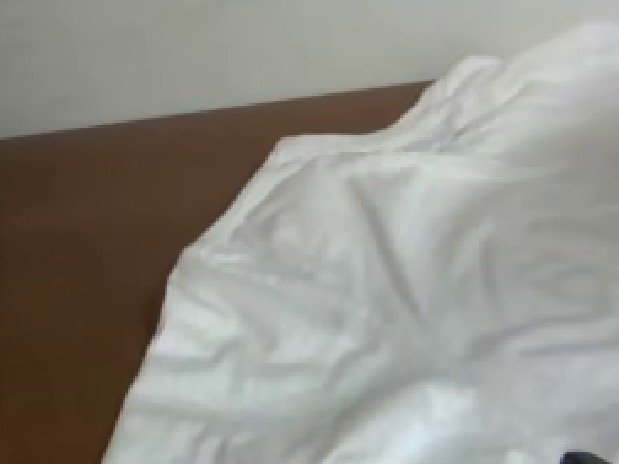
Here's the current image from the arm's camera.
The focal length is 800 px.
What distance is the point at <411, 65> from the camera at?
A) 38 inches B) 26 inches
B

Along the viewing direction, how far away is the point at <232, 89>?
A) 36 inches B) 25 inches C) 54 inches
B

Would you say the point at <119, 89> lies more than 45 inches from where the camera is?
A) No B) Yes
A

